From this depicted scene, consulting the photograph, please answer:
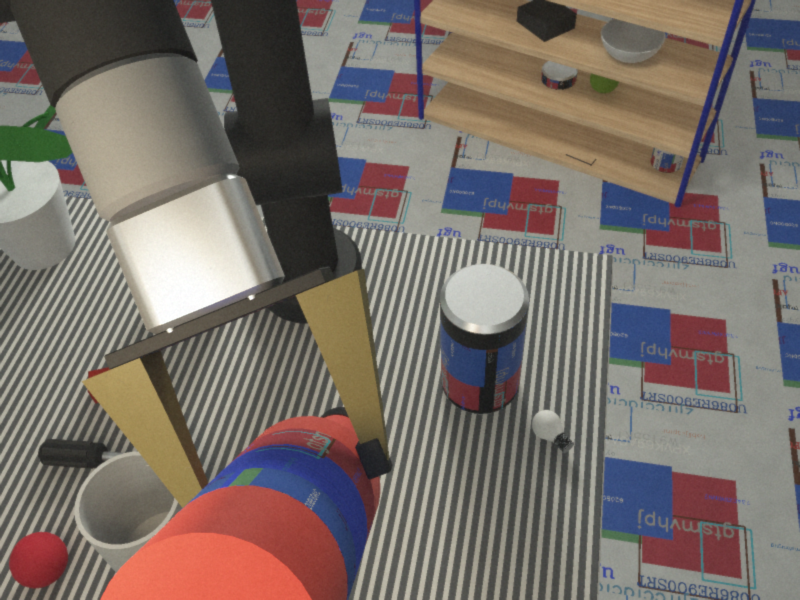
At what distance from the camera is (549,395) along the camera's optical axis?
694mm

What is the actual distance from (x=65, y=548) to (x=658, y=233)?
5.162 ft

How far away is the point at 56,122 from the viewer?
2.25 meters

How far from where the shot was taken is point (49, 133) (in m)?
0.67

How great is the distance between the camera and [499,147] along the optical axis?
82.80 inches

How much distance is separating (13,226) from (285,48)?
0.34m

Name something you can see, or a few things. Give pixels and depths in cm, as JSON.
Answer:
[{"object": "ball", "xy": [38, 560], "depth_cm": 58.8}, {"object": "bulb", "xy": [551, 429], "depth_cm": 65.2}]

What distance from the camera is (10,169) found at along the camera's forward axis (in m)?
0.75

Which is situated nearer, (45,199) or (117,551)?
(117,551)

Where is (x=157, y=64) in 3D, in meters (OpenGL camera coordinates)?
(-0.087, 0.084, -0.295)

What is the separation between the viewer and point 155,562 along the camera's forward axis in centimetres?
20.7

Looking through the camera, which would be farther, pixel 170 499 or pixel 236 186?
pixel 170 499

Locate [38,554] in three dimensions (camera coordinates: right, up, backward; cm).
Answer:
(-25.9, -18.2, -58.9)

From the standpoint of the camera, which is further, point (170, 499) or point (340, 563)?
point (170, 499)

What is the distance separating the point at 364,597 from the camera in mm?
597

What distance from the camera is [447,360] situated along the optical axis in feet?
2.12

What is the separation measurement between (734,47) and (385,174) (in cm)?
84.3

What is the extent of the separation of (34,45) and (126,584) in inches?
7.72
